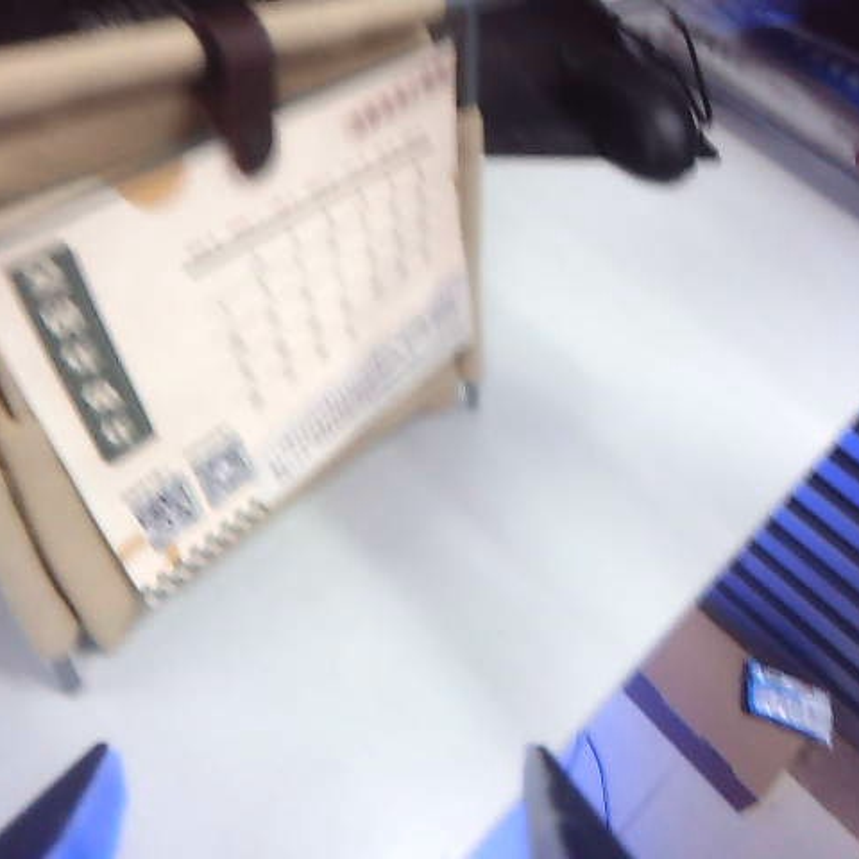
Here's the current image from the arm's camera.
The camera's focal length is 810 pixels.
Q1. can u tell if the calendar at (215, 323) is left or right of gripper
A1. Left, no doubt.

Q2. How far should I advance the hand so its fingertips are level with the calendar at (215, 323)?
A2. It's 15 cm.

